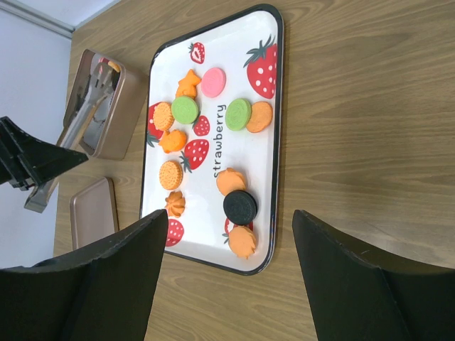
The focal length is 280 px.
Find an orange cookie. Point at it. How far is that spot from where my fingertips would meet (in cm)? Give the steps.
Where the fingertips would meet: pixel (228, 203), depth ≈ 14.9 cm
Orange cookie: pixel (171, 173), depth ≈ 44.9 cm
Ahead = object depth - fingertip depth = 44.9 - 14.9 = 30.0 cm
Right of the fingertips ≈ -9.4 cm
Down from the fingertips ≈ -1.5 cm
Straight-line distance = √(ahead² + right² + down²) = √(30.0² + (-9.4)² + (-1.5)²) = 31.5 cm
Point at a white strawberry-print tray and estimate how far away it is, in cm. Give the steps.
Location: (249, 35)
Opposite edges: (206, 262), (216, 23)
Size in pixels = √((216 - 206)² + (262 - 23)²) = 239 px
True size ≈ 35.9 cm
Distance = focal length · true size / size in pixels = 280 · 35.9 / 239 = 42.1 cm
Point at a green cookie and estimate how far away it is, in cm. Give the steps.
Location: (185, 110)
Opposite edges: (185, 96), (185, 123)
Size in pixels = 123 - 96 = 27 px
True size ≈ 4.2 cm
Distance = focal length · true size / size in pixels = 280 · 4.2 / 27 = 43.6 cm
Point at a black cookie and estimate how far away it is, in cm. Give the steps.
Location: (239, 204)
Opposite edges: (227, 195), (252, 219)
Size in pixels = √((252 - 227)² + (219 - 195)²) = 35 px
True size ≈ 4.5 cm
Distance = focal length · true size / size in pixels = 280 · 4.5 / 35 = 36.0 cm
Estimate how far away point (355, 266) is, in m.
0.08
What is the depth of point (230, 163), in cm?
39.3
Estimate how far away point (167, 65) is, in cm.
48.8
